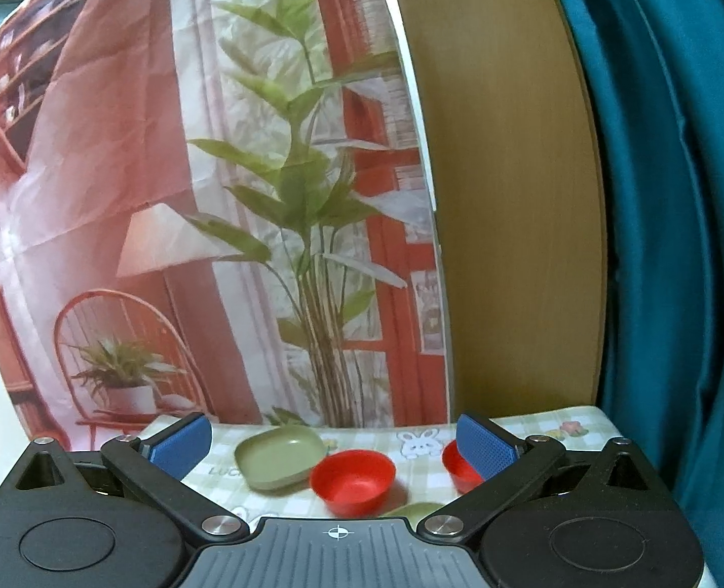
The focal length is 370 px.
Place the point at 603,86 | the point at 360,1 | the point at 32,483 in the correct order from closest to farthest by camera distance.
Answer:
the point at 32,483, the point at 603,86, the point at 360,1

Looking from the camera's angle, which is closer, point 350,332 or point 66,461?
point 66,461

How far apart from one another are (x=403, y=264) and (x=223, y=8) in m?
0.59

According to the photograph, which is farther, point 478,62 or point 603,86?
point 478,62

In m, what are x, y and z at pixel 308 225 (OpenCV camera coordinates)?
(-0.088, -0.116, 0.631)

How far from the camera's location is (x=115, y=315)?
704mm

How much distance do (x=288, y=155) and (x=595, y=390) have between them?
2.329 feet

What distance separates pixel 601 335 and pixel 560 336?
0.08 m

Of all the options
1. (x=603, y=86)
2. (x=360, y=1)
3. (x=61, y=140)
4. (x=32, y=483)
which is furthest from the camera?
(x=61, y=140)

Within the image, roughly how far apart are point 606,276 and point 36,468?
72.9 cm

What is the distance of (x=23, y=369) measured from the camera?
2.432ft

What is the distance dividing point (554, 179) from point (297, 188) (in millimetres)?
438

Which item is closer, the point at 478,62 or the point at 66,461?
the point at 66,461

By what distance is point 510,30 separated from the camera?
51.7 cm

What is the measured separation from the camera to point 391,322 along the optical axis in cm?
66.4

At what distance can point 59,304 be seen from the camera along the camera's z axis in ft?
2.27

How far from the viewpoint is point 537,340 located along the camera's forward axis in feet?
2.14

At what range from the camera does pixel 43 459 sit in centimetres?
6.1

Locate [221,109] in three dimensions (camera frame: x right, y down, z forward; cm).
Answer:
(-23.8, -32.8, 58.0)

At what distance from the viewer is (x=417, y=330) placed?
660 millimetres

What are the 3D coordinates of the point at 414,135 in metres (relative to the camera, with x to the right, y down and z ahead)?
(0.087, -0.257, 0.579)

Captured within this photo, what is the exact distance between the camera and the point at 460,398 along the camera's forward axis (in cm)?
71.1

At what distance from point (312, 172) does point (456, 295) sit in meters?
0.33
